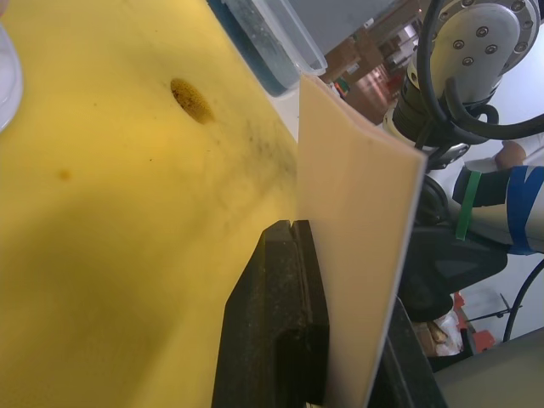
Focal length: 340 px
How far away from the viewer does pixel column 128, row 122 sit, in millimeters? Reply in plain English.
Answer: Roughly 191 millimetres from the viewpoint.
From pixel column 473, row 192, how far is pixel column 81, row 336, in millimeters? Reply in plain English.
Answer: Around 330 millimetres, point to point.
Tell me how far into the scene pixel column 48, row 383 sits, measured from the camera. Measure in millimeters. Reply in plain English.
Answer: Close to 111 millimetres.
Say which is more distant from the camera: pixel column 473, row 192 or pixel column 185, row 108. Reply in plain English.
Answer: My answer is pixel column 473, row 192.
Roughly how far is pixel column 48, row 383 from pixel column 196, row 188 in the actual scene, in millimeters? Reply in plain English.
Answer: approx 127 millimetres
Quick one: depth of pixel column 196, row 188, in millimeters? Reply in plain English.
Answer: Roughly 213 millimetres.
